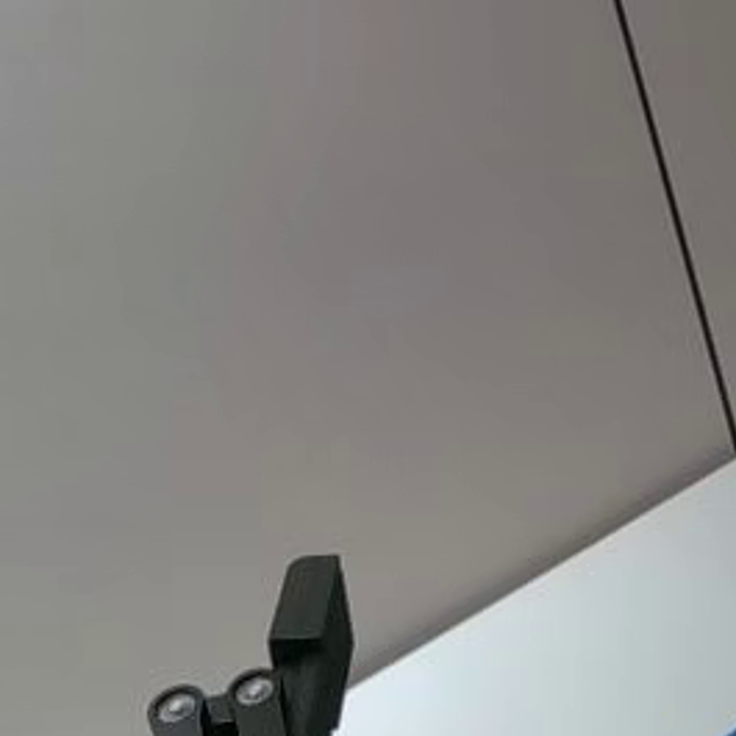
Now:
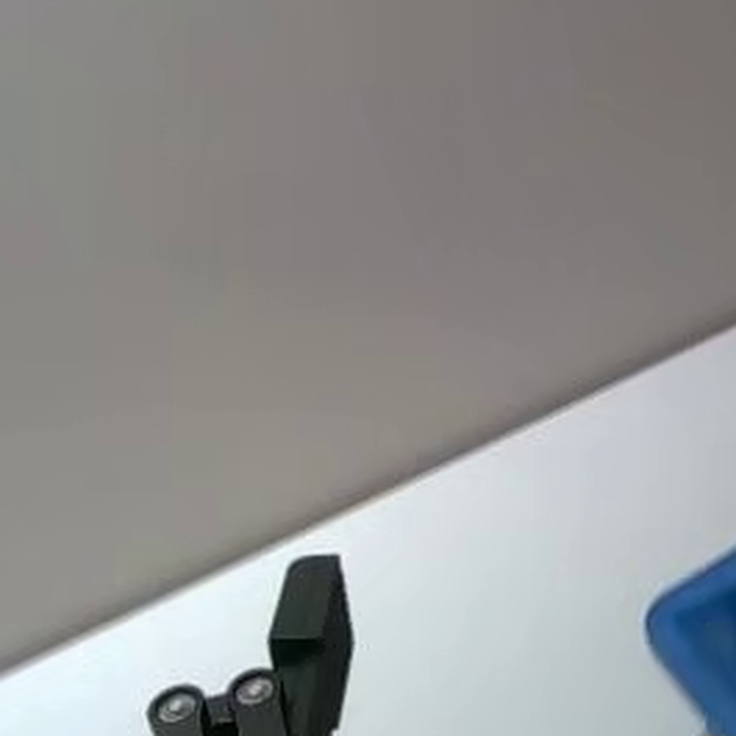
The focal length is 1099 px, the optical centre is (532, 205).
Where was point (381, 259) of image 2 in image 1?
[221, 509]
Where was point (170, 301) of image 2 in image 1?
out of view
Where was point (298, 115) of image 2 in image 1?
[126, 365]
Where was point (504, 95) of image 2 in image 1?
[346, 329]
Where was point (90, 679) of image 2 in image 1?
out of view
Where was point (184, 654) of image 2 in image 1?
out of view
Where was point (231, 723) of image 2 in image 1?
on the gripper
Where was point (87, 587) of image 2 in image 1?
out of view
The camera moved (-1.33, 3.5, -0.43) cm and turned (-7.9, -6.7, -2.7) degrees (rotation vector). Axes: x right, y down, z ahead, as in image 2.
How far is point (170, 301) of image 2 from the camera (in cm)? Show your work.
In image 1: out of view, so can't triangulate
Depth ≈ 47.8 cm
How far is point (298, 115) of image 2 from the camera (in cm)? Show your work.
In image 1: (126, 365)
Lens distortion: small
Corrected for the turn = (126, 365) rotated by (7.9, 6.7, 2.7) degrees = (266, 194)
Disparity in y = 194 - 115 = 79 px
Pixels from centre = 194 - 205 = -11 px
Depth = (focal length · move down - pixels from centre · move ahead) / disparity = (1099 · 3.5 - (-11) · (-0.43)) / 79 = (3846.5 - 4.73) / 79 = 3841.77 / 79 = 48.6 cm
